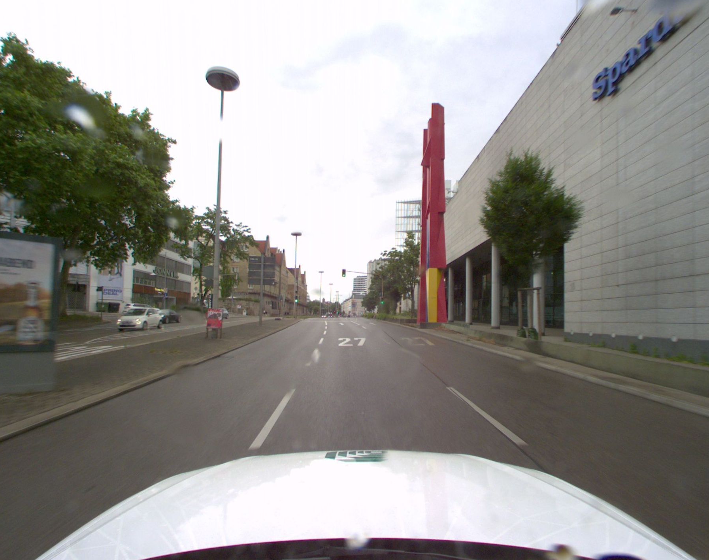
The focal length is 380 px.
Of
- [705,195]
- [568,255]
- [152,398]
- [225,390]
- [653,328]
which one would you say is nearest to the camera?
[152,398]

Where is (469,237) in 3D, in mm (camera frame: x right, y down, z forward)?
(10964, -3933, 36976)

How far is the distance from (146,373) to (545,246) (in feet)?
44.3

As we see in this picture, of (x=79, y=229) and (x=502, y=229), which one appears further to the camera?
(x=79, y=229)

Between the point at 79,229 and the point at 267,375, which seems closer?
the point at 267,375

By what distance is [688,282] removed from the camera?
12.3 meters

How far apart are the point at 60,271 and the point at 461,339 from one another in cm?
1458

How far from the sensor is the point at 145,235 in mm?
33389

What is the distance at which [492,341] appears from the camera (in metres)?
15.4

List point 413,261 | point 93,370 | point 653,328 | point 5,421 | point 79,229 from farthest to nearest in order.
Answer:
1. point 413,261
2. point 79,229
3. point 653,328
4. point 93,370
5. point 5,421

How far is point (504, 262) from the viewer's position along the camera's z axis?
101ft

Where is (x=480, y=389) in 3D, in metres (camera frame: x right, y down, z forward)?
(2.35, 2.01, 7.05)

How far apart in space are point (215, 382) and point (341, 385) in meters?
2.63

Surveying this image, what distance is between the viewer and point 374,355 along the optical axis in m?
11.9

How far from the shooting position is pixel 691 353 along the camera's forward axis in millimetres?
11962

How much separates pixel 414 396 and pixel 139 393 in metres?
4.93

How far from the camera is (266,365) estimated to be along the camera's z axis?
10.2 meters

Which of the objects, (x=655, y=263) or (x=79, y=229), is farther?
(x=79, y=229)

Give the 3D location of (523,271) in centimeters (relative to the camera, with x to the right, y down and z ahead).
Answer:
(636, -29, 1450)

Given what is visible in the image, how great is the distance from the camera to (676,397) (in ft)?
19.3

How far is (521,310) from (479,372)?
264 inches

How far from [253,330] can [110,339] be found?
24.2ft

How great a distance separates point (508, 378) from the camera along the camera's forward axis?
26.5 ft
